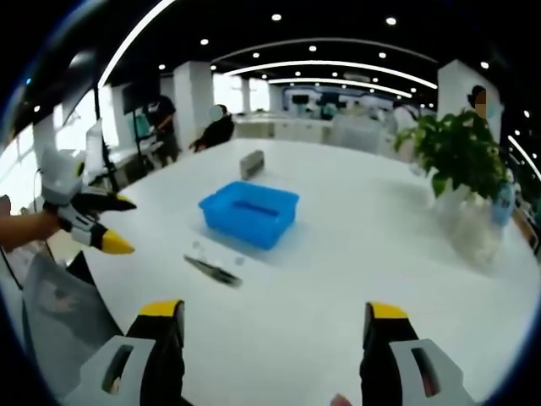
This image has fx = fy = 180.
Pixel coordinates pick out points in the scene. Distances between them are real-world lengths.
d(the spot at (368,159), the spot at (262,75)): 587cm
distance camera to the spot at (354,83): 377cm
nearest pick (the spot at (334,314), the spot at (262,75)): the spot at (334,314)
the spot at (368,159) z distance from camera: 77cm
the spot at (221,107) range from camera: 161cm
